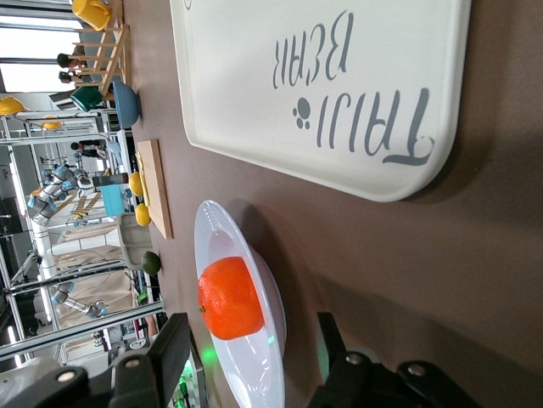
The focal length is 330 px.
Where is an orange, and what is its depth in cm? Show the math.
Location: (229, 297)
Opposite edges: (216, 261), (239, 336)
Size in the image = √((239 - 216)² + (336 - 261)²) = 78 px
True size ≈ 7.0 cm
Depth = focal length · true size / size in the image = 330 · 7.0 / 78 = 29.6 cm
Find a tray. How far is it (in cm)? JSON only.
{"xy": [339, 93], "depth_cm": 17.1}
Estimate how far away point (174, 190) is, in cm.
66.8
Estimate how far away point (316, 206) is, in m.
0.216
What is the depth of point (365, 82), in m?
0.154
